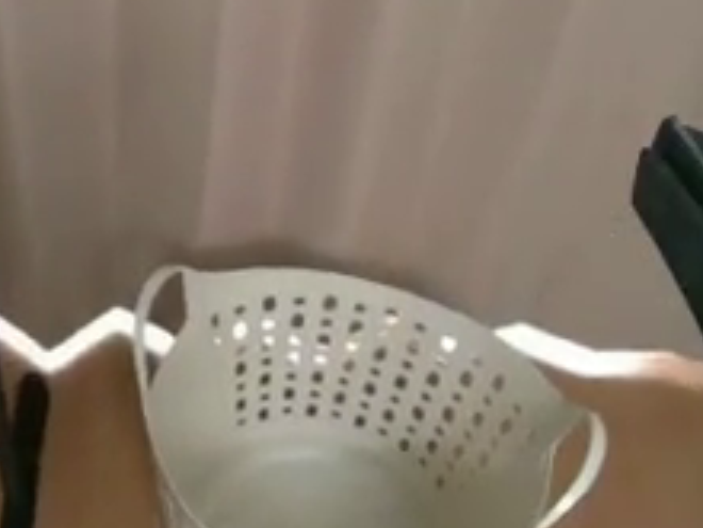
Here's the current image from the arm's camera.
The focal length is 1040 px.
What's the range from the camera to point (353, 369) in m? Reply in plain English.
Roughly 1.26 m from the viewpoint.
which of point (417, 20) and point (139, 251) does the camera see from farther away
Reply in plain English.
The more distant is point (139, 251).
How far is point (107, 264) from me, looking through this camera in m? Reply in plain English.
About 1.26 m.
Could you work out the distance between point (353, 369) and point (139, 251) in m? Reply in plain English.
That's roughly 0.30 m.
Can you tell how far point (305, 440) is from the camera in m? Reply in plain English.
The camera is 1.28 m from point (305, 440).
